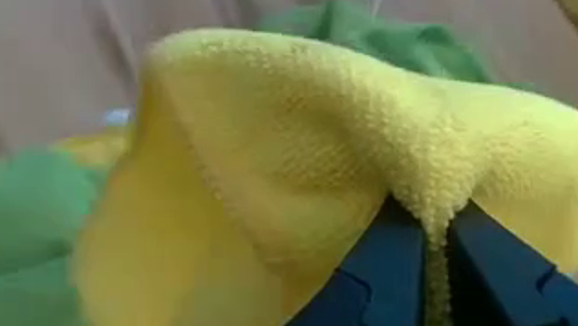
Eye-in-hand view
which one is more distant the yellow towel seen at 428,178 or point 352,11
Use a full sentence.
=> In this photo, of the yellow towel seen at 428,178 and point 352,11, the more distant one is point 352,11.
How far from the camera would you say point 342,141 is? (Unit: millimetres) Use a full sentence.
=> The z-distance from the camera to point 342,141 is 110 mm.
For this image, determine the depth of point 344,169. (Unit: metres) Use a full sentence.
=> Seen from the camera, point 344,169 lies at a depth of 0.112 m.
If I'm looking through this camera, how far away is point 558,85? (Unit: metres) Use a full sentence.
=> Relative to the camera, point 558,85 sits at a depth of 0.458 m.
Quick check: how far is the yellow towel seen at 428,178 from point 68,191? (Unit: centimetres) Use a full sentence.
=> The distance separating the yellow towel seen at 428,178 and point 68,191 is roughly 30.6 cm.
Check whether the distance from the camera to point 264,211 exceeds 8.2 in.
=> no
